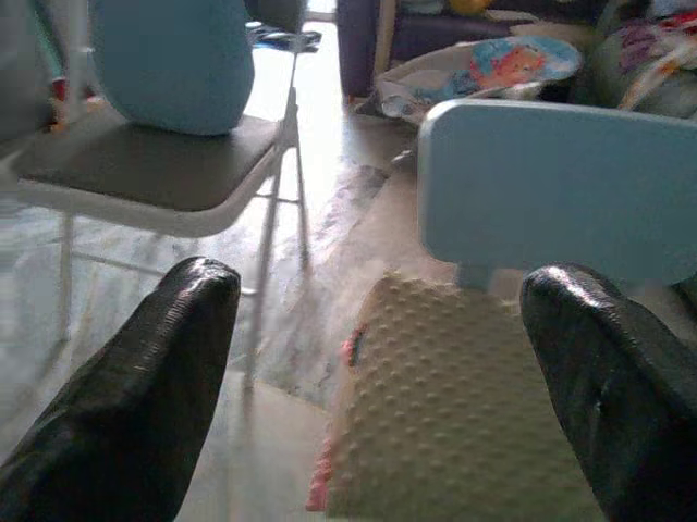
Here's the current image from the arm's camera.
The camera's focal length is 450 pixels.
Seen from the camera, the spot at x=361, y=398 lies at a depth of 459 mm.
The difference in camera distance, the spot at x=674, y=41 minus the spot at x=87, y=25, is 504 mm.
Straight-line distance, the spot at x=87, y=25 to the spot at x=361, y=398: 743 mm.
